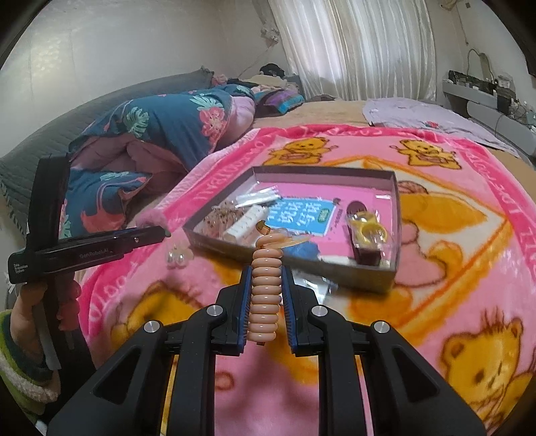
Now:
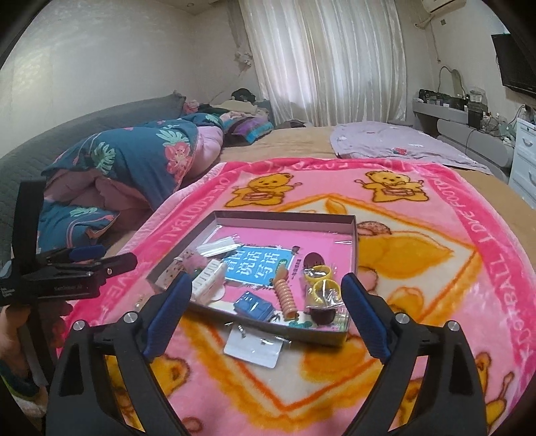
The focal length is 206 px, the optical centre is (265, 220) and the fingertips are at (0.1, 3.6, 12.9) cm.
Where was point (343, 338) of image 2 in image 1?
[390, 283]
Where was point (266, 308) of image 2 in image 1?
[312, 249]
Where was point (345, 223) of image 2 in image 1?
[384, 179]
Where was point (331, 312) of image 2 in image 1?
[377, 255]
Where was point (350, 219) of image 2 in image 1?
[389, 174]
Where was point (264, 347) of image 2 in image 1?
[309, 290]
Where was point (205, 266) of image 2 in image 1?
[246, 211]
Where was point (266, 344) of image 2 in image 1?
[311, 286]
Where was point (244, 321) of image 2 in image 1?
[289, 261]
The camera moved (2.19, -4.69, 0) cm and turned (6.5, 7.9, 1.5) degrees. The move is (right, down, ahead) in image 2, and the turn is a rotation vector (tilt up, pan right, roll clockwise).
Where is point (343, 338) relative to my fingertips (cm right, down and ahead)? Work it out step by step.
Match in image 1: (390, 283)
Lens distortion: too large to triangulate
Depth ≈ 17.7 cm
Right of the camera ≈ 8.0 cm
Down from the camera ≈ 12.3 cm
Offset = (right, down, depth) - fingertips = (8.0, 12.3, 17.7) - (0.1, 3.6, 12.9) = (7.9, 8.7, 4.8) cm
Is that point where the fingertips would close? no
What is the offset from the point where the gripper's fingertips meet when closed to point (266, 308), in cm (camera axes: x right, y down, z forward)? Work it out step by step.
Match in image 1: (312, 249)
Lens distortion: too large to triangulate
Depth ≈ 22.8 cm
Right of the camera ≈ 0.1 cm
Down from the camera ≈ 10.4 cm
Offset = (right, down, depth) - fingertips = (0.1, 10.4, 22.8) - (0.1, 3.6, 12.9) = (0.0, 6.8, 9.9) cm
Is that point where the fingertips would close? no
